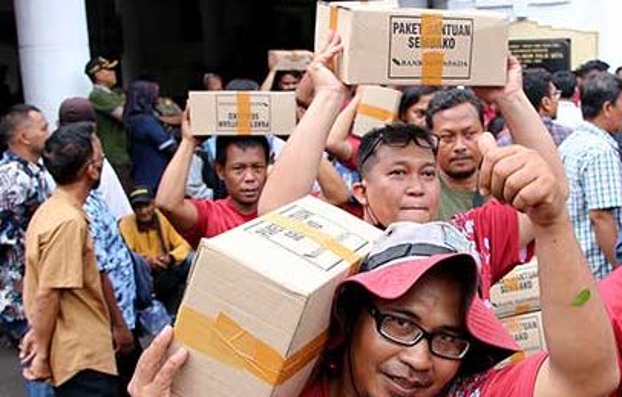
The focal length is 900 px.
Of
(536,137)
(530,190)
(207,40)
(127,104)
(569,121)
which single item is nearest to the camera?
(530,190)

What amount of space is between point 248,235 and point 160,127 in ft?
21.4

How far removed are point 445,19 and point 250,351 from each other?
1439 mm

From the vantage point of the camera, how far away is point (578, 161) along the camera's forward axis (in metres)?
4.54

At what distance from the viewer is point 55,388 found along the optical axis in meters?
4.11

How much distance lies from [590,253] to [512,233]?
67.3 inches

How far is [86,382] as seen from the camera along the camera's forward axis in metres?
4.04

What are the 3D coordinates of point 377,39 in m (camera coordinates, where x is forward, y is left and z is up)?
(2.70, -0.20, 0.47)

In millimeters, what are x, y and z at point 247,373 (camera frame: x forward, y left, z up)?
(1588, 110, -306)

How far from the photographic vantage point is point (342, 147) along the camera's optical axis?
180 inches

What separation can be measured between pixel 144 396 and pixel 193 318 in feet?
0.52

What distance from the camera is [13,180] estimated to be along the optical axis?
5.26 meters

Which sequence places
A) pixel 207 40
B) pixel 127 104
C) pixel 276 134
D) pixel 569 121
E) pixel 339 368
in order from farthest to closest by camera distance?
pixel 207 40 > pixel 127 104 > pixel 569 121 > pixel 276 134 > pixel 339 368

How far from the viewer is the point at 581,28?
12912mm

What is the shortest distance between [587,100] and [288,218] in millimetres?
3934

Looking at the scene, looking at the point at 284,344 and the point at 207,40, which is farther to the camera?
the point at 207,40

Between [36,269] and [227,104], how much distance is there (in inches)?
45.1

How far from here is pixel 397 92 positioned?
15.4 ft

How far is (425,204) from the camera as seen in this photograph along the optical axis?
295 cm

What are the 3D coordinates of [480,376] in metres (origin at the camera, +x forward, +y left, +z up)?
(1.74, -0.33, -0.35)

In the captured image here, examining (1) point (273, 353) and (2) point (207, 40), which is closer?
(1) point (273, 353)

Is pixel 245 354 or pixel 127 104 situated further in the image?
pixel 127 104

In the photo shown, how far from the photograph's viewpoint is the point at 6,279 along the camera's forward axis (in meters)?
5.29
